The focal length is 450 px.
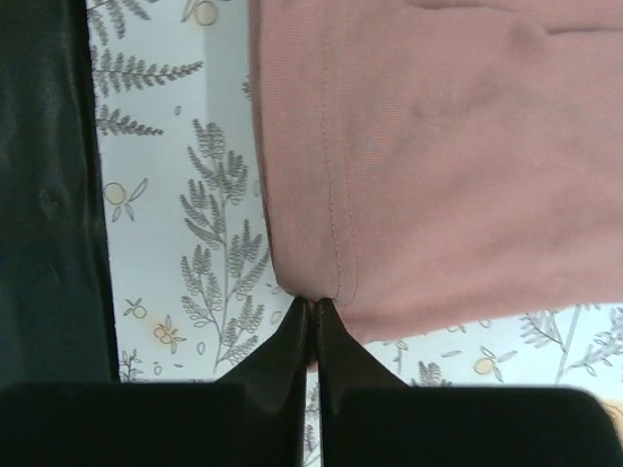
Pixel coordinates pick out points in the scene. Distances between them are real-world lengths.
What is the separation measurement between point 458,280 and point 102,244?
5.72 inches

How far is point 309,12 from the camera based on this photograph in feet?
0.484

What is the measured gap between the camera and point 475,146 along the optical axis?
0.540 feet

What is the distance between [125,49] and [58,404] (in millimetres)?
147

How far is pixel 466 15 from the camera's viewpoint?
150 millimetres

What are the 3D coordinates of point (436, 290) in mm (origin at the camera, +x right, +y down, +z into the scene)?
(52, 24, 184)

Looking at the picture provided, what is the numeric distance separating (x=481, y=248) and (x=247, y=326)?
0.103 m

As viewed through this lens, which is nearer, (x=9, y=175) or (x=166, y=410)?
(x=166, y=410)

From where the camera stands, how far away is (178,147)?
164 mm

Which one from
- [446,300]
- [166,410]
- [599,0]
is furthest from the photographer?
[446,300]

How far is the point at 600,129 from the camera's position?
165mm

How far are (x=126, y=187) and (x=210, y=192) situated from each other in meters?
0.031

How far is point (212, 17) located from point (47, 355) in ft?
0.518

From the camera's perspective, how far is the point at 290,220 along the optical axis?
0.171m

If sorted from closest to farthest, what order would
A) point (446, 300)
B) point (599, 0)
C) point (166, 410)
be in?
point (166, 410) → point (599, 0) → point (446, 300)

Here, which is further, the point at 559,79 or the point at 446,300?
the point at 446,300

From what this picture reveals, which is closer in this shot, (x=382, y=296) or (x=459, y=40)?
(x=459, y=40)

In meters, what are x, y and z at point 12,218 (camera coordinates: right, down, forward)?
(-0.115, -0.006, 0.171)

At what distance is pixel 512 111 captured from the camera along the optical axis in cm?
16.1

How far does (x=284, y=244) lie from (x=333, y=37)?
2.96 inches

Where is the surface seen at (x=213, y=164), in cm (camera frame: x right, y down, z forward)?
(-3.6, -2.6, 16.7)

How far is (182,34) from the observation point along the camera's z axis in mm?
151

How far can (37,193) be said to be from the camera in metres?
0.168
